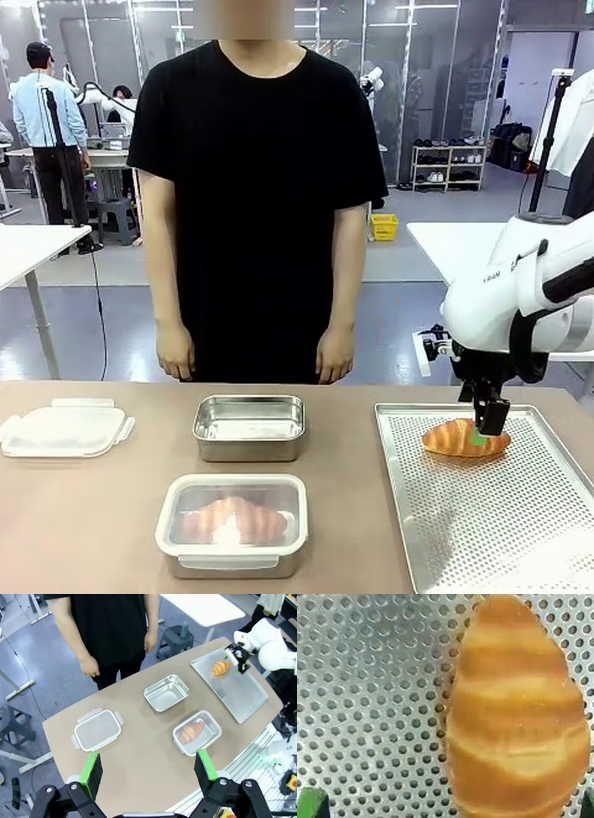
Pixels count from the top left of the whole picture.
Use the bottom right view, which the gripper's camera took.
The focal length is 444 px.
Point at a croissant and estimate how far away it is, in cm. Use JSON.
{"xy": [517, 727], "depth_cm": 17.7}
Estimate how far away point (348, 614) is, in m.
0.20
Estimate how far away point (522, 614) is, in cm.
18.3
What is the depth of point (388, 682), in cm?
21.1
